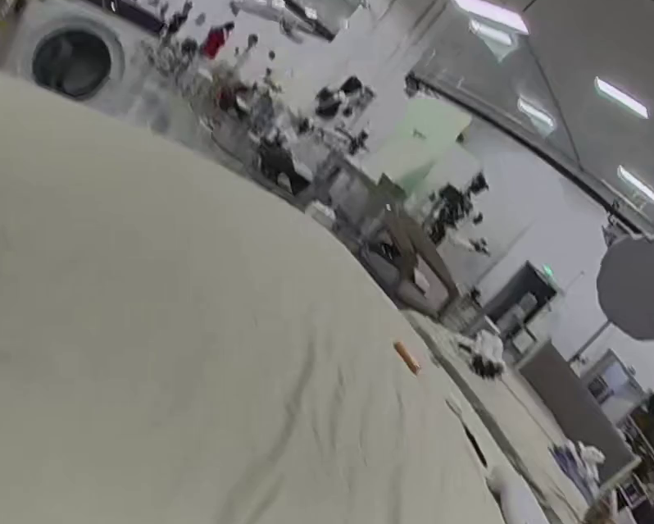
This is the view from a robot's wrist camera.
What distance separates the spot at pixel x=248, y=338 from the camera? A rough figure will do. Tell me briefly.
Answer:
About 539mm.
What's the z-distance of the spot at pixel x=37, y=448 from the camera? A rough figure will do. Tell me briefly.
Answer:
The camera is 224mm from the spot at pixel x=37, y=448.
What is the depth value of the spot at pixel x=15, y=320? A rough figure will do. Tell me briefly.
Answer:
Depth: 293mm.
How far from the camera would you say the spot at pixel x=600, y=457 is? A rough figure will do. Tell me briefly.
Answer:
I'd estimate 2769mm.
Estimate how far from the lens the spot at pixel x=63, y=489 is. A rough figure will do. Tell me briefly.
Answer:
Somewhere near 216mm.
